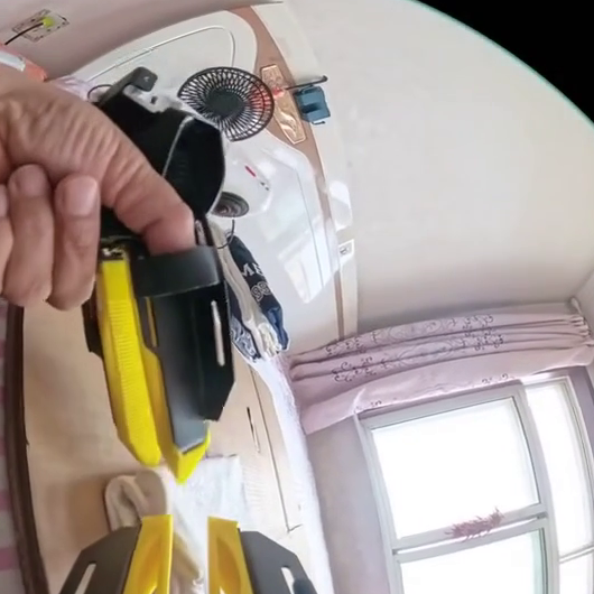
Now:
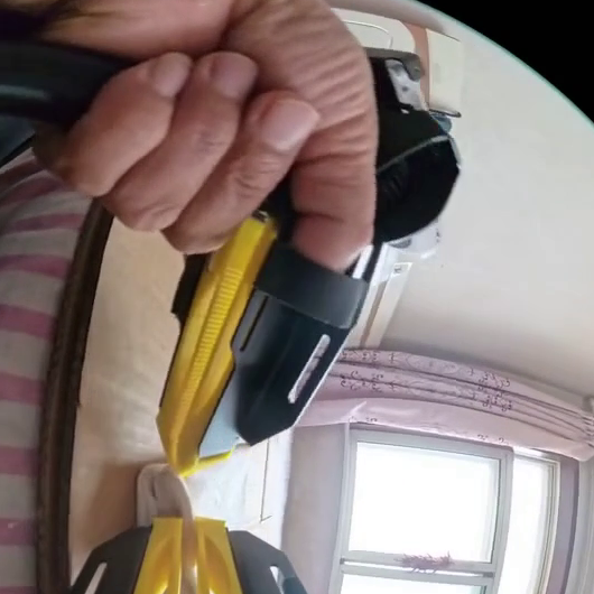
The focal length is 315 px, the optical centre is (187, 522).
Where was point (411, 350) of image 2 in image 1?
[389, 323]
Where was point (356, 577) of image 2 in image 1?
[414, 563]
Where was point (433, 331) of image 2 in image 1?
[401, 296]
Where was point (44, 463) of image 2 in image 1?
[15, 496]
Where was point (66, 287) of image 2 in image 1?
[5, 362]
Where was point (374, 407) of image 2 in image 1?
[374, 390]
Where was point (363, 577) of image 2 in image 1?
[421, 561]
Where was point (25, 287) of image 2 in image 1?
out of view
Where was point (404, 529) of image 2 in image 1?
[445, 500]
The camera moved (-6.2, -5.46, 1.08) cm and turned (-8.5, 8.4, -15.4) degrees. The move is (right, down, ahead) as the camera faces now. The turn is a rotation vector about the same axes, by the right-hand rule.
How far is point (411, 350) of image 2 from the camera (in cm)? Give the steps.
In image 1: (389, 323)
Lens distortion: too large to triangulate
Estimated depth ≈ 210.0 cm
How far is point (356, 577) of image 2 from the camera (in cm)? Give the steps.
In image 1: (414, 563)
Lens distortion: too large to triangulate
Estimated depth ≈ 284.2 cm
